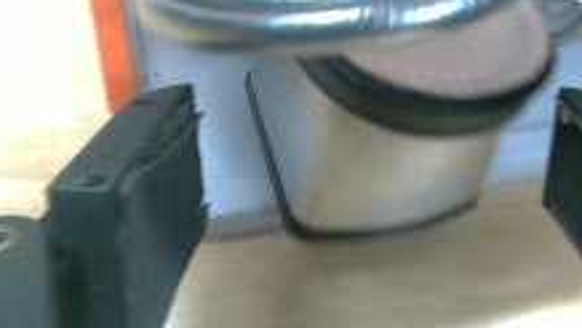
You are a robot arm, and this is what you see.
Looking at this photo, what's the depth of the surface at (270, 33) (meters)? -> approximately 0.083 meters
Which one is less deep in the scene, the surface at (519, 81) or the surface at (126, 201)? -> the surface at (126, 201)
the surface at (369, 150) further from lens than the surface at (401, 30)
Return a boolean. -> true
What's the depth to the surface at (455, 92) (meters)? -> approximately 0.094 meters
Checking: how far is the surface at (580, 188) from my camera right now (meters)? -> approximately 0.087 meters
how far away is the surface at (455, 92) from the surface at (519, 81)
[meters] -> approximately 0.012 meters
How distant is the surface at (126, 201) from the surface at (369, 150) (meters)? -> approximately 0.046 meters
